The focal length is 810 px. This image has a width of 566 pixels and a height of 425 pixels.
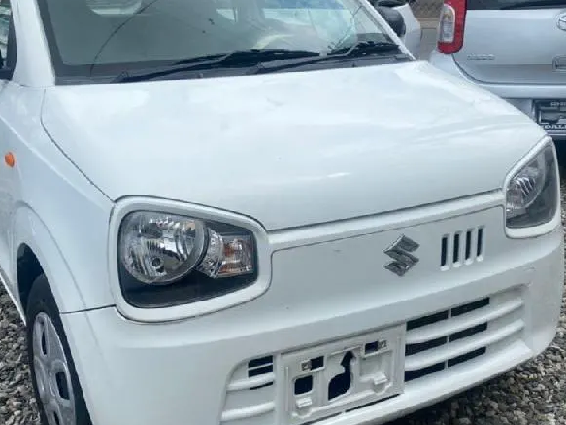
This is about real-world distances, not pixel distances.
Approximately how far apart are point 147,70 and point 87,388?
122 centimetres

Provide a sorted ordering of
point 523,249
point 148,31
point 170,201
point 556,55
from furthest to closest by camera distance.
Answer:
point 556,55 → point 148,31 → point 523,249 → point 170,201

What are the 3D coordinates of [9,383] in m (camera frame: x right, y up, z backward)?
(-1.09, -0.68, -3.26)

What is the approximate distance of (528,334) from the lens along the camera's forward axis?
8.78 ft

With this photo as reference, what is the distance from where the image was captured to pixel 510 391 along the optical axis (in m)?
3.05

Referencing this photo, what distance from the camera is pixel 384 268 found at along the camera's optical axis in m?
2.27

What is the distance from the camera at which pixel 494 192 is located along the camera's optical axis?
96.7 inches

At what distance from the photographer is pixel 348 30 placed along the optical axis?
3.44 m

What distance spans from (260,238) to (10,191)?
46.3 inches

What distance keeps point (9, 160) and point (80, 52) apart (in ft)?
1.53

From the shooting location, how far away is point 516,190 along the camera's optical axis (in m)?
2.57

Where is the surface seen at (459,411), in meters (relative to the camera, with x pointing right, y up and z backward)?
(0.63, -0.71, -2.92)

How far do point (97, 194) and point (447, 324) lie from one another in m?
1.09

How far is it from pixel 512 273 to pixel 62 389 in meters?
1.44

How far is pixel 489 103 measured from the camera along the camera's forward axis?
2.86m

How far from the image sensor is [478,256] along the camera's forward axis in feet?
8.00

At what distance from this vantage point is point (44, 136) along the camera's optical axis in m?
2.55

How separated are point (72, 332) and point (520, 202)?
1.43 meters

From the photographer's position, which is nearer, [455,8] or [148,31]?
[148,31]

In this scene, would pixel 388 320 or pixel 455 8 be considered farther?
pixel 455 8

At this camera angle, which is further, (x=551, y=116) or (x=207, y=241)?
(x=551, y=116)

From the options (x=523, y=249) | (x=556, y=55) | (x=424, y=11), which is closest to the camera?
(x=523, y=249)

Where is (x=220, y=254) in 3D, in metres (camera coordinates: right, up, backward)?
(-0.16, -0.11, -2.13)
